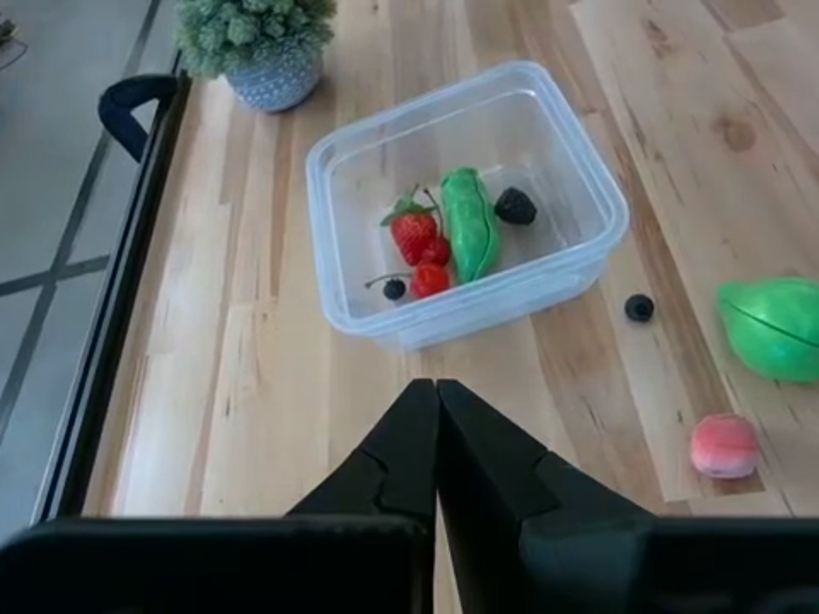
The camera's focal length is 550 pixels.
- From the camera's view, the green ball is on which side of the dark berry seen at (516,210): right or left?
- right
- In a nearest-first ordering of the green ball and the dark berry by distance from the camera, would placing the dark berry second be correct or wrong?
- correct
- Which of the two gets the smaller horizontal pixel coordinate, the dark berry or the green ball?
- the dark berry
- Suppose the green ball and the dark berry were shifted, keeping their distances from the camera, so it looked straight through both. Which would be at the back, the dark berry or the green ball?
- the dark berry
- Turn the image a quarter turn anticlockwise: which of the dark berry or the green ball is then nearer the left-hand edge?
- the dark berry
